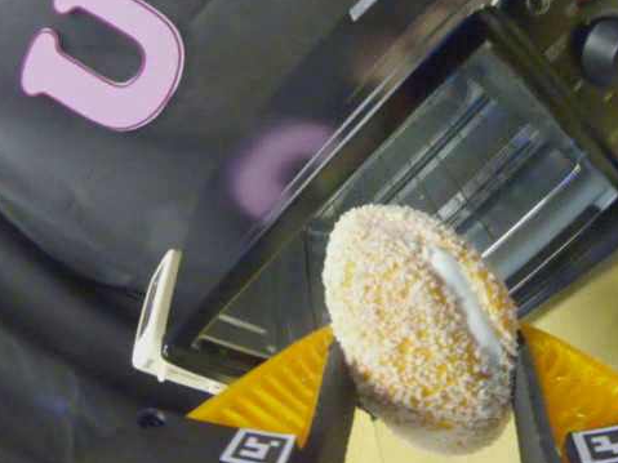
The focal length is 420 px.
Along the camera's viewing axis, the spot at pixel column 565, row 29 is 125 millimeters out.
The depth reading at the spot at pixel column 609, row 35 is 119 millimeters.
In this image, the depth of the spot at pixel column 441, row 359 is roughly 105 millimeters.
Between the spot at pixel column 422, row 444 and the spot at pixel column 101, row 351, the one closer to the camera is the spot at pixel column 422, row 444.
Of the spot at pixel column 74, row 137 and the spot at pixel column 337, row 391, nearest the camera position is the spot at pixel column 337, row 391.
